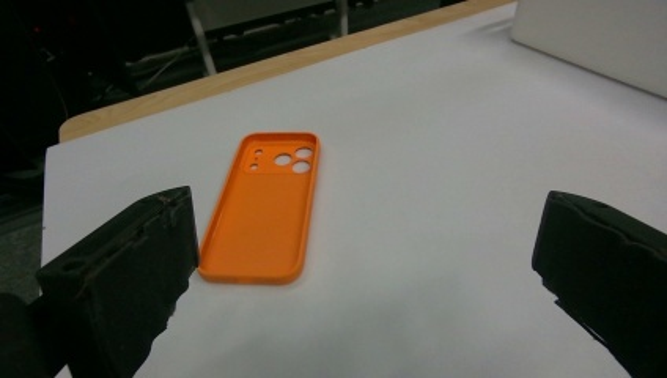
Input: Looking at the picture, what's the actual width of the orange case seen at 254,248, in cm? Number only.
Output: 7.5
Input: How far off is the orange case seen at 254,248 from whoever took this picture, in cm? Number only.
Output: 25.1
